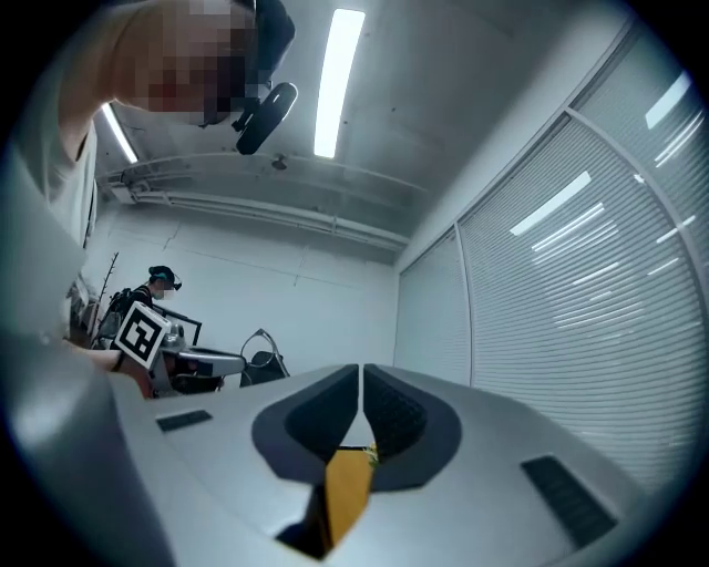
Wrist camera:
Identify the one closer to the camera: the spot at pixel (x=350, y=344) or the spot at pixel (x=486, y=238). the spot at pixel (x=486, y=238)
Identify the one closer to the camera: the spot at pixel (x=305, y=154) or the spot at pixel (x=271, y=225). the spot at pixel (x=305, y=154)
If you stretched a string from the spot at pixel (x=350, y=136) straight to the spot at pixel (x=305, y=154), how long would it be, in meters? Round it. approximately 0.8 meters
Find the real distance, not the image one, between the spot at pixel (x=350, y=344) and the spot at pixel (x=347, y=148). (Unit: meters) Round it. approximately 2.6 meters
